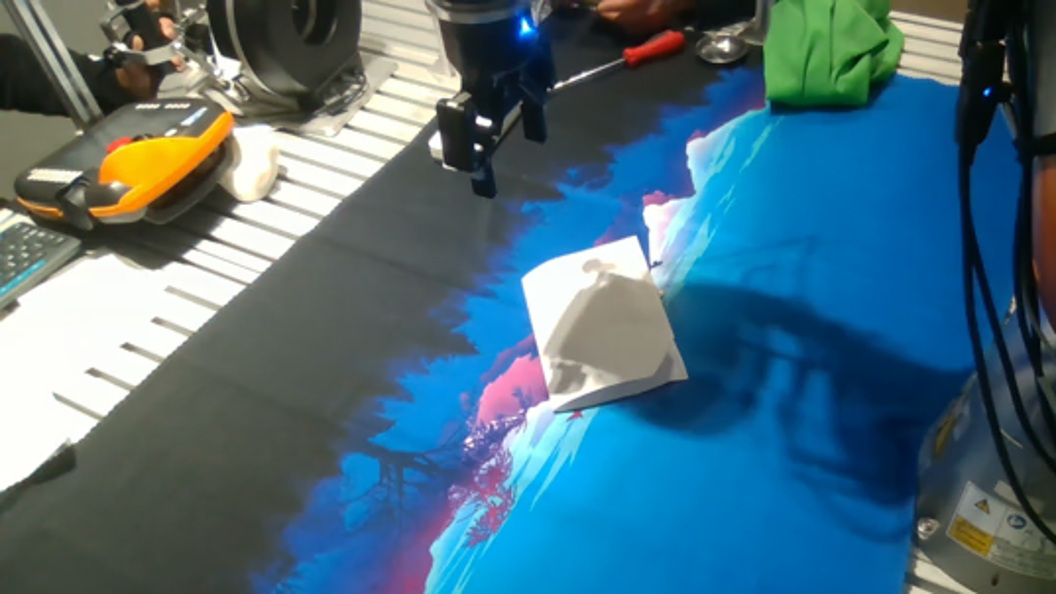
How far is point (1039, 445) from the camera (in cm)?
65.7
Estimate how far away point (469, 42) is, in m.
0.701
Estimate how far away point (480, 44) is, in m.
0.700
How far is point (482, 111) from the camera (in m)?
0.746
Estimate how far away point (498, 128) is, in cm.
75.8
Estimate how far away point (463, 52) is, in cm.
70.9
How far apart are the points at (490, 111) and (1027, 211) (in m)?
0.430
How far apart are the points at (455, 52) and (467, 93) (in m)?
0.034
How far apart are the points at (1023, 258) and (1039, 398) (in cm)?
16.2
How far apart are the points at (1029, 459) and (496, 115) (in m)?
0.497
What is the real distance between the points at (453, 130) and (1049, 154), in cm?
44.8
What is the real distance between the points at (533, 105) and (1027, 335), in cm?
46.5
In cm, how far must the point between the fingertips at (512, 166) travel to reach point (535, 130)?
4.4
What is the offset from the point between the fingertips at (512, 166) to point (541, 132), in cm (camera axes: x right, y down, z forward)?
2.6, -3.4, 1.4
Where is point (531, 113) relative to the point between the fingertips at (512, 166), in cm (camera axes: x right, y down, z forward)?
1.8, -4.9, 0.2
